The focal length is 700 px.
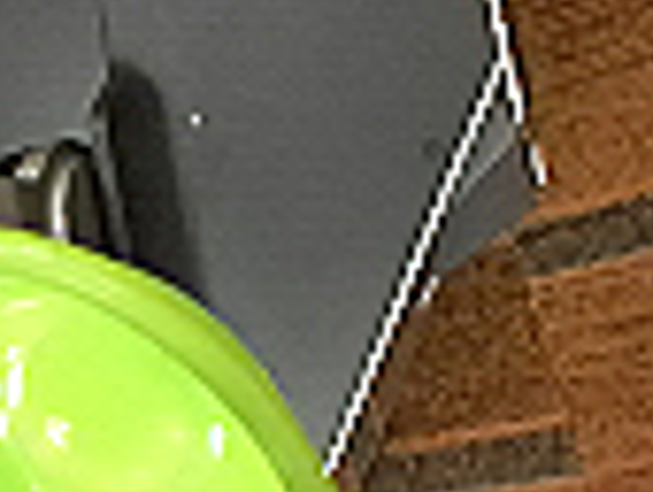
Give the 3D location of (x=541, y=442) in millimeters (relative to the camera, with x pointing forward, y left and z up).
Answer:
(702, -199, -187)

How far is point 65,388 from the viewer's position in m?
0.15

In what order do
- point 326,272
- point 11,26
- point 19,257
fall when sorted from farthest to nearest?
point 11,26
point 326,272
point 19,257

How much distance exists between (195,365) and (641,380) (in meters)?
0.64

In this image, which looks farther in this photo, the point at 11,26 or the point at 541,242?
the point at 541,242

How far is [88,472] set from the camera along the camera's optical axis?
0.15m

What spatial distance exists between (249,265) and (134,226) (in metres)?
0.08

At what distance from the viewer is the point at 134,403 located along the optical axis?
0.499ft

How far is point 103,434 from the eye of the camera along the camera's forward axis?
153 mm

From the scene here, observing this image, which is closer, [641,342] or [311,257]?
[311,257]

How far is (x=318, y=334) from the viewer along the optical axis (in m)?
0.40

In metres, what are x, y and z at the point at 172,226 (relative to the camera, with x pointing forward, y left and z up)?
(0.422, 0.095, 0.012)

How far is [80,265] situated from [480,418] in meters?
0.63

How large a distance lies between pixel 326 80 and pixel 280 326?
14.7 centimetres

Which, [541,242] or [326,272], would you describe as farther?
[541,242]

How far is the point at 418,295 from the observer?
41.7cm

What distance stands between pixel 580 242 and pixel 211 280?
0.41 metres

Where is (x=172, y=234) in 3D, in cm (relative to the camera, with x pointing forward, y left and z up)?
(42.2, 9.5, 0.7)

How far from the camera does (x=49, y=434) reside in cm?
15.3

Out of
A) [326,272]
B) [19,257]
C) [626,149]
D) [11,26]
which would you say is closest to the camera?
[19,257]

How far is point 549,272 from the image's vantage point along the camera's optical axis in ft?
2.29

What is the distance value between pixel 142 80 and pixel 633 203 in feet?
1.54

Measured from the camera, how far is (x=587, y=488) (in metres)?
0.70
